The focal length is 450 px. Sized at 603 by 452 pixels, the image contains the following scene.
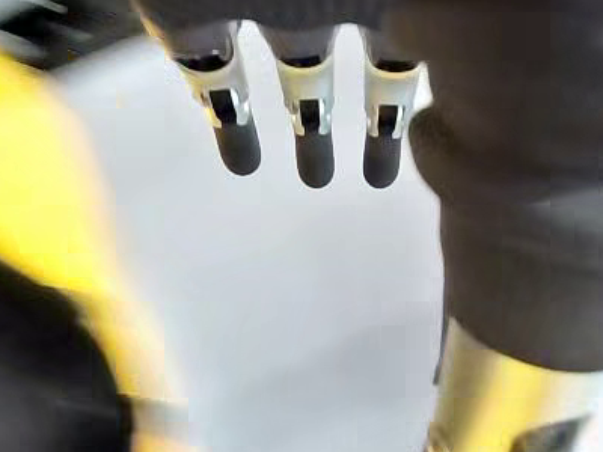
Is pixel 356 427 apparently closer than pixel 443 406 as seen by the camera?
No

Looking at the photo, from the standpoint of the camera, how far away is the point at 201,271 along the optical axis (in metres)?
0.476

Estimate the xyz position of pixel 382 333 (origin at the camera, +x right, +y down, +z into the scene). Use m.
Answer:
(0.083, 0.110, 0.454)

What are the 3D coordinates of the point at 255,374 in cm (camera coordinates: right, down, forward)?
(-4.5, 14.6, 44.4)

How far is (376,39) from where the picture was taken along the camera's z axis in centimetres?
11.7

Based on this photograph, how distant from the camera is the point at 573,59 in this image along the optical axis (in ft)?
0.161

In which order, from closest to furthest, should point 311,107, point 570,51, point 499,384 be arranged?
point 570,51, point 499,384, point 311,107

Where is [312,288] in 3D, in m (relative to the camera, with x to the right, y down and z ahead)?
(0.012, 0.065, 0.469)

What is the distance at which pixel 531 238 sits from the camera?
0.064 m

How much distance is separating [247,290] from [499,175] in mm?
420

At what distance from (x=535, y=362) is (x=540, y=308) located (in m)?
0.020

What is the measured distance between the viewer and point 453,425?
4.25 inches

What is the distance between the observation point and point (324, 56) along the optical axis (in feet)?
0.484

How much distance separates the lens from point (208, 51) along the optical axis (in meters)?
0.129

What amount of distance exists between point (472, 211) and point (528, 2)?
30mm

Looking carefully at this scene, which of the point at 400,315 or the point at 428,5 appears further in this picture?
the point at 400,315

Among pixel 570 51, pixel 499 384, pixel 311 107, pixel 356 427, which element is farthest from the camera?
pixel 356 427

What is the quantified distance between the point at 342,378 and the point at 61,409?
35.5 centimetres

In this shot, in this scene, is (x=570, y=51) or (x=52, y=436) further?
(x=52, y=436)

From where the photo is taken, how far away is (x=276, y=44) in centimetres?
13.5

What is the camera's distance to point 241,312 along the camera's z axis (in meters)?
0.463

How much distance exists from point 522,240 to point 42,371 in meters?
0.118

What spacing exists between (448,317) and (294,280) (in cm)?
37.9
